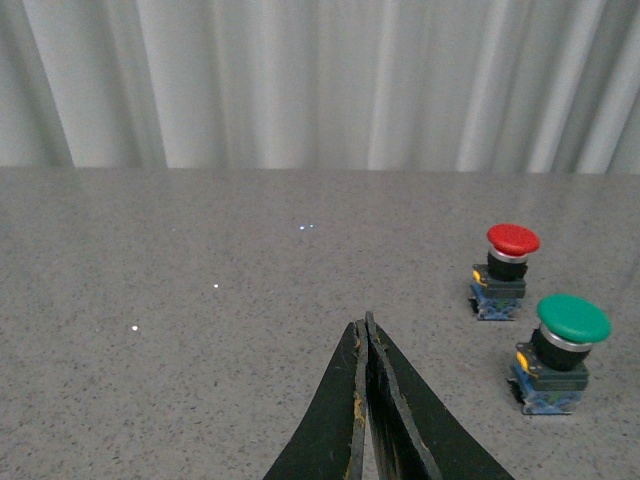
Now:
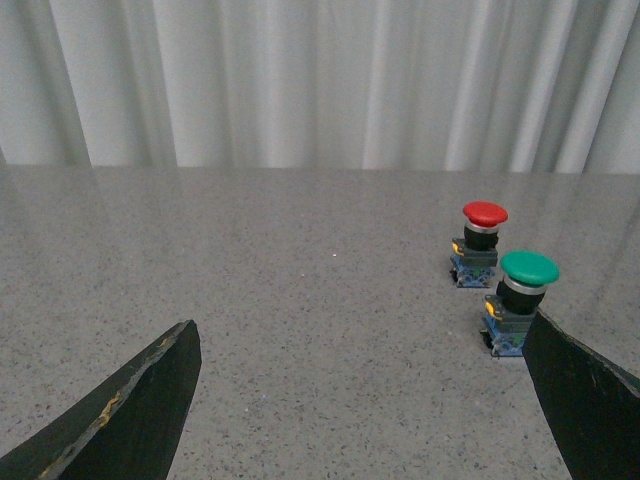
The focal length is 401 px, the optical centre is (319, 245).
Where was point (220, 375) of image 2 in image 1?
[205, 443]
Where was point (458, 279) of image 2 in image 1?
[479, 311]
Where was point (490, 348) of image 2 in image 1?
[520, 404]
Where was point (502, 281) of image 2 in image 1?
[538, 330]
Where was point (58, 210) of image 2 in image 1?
[34, 222]
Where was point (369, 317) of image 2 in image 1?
hidden
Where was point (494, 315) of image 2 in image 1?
[528, 370]
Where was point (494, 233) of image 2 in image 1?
[523, 263]
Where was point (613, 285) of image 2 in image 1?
out of view
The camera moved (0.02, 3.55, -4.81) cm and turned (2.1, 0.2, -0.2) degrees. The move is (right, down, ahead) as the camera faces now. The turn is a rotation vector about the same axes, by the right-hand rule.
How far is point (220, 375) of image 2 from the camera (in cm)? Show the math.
In image 1: (205, 443)
Lens distortion: small
With the camera's turn undone = (205, 443) rotated by (-2.1, -0.2, 0.2) degrees = (201, 461)
Disparity in y = 461 − 375 = 86 px
Pixels from centre = 461 − 245 = 216 px
Depth = (focal length × move down − pixels from centre × move ahead) / disparity = (401 × 3.55 − 216 × (-4.81)) / 86 = (1423.55 − (-1038.96)) / 86 = 2462.51 / 86 = 28.6 cm
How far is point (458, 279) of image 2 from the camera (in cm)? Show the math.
In image 1: (479, 311)
Lens distortion: small
With the camera's turn undone = (479, 311) rotated by (-2.1, -0.2, 0.2) degrees = (478, 327)
Disparity in y = 327 − 279 = 48 px
Pixels from centre = 327 − 245 = 82 px
Depth = (focal length × move down − pixels from centre × move ahead) / disparity = (401 × 3.55 − 82 × (-4.81)) / 48 = (1423.55 − (-394.42)) / 48 = 1817.97 / 48 = 37.9 cm
